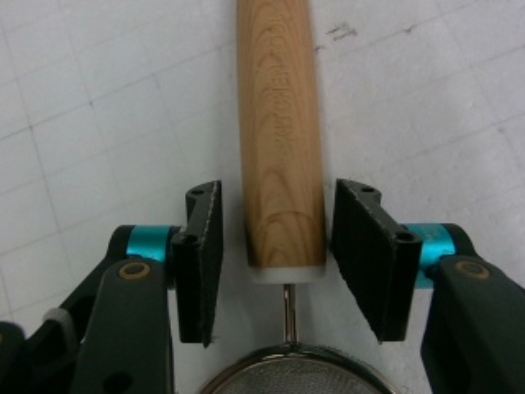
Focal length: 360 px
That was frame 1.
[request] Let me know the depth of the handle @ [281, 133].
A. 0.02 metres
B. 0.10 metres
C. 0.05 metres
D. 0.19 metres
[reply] B.
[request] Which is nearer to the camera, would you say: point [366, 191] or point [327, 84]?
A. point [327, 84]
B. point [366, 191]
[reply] B.
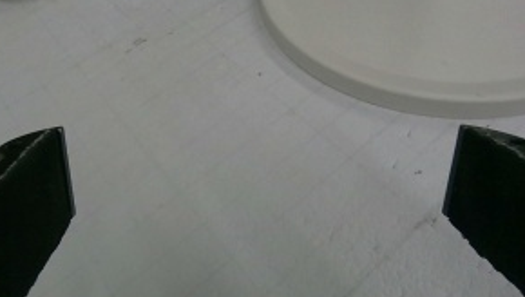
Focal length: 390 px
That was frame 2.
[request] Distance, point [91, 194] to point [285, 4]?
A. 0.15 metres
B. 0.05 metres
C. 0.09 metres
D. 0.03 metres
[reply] A.
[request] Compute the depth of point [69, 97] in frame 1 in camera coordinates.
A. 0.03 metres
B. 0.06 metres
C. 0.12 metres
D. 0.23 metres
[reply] C.
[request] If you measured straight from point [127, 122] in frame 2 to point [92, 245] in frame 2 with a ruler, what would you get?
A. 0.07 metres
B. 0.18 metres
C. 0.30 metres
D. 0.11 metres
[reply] A.
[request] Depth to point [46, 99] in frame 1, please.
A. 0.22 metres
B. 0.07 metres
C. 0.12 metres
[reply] C.
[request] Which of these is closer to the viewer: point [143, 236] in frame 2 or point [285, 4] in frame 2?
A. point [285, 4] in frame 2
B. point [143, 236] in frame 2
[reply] B.
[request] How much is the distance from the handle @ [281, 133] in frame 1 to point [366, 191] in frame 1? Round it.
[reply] 0.03 metres
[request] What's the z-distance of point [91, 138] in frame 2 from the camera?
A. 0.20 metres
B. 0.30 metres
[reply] A.
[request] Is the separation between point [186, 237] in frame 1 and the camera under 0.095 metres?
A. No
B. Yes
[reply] B.
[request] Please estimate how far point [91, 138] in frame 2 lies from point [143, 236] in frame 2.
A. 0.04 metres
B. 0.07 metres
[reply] B.
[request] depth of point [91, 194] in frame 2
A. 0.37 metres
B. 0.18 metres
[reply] B.
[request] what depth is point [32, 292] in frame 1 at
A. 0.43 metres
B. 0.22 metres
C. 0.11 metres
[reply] C.
